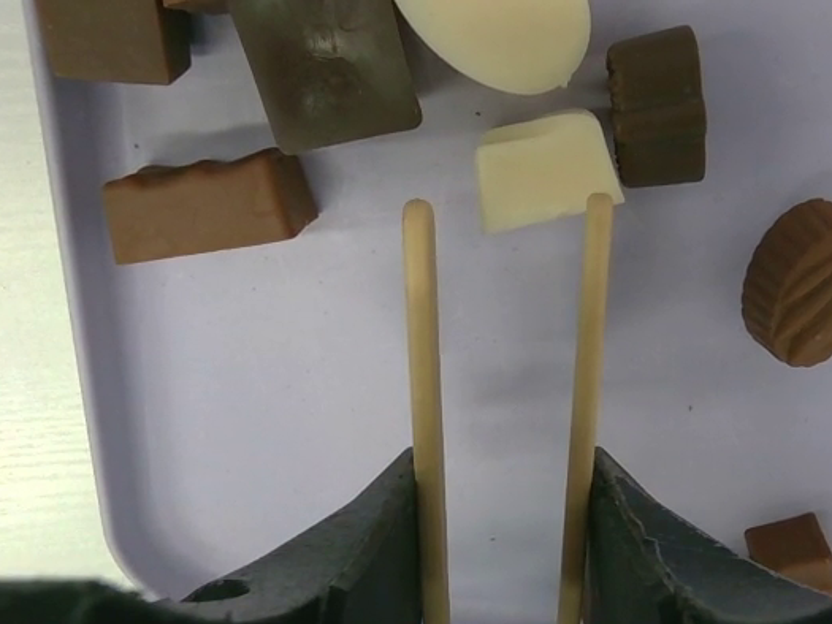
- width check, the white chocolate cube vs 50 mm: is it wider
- no
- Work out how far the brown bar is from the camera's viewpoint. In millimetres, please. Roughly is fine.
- 128 mm
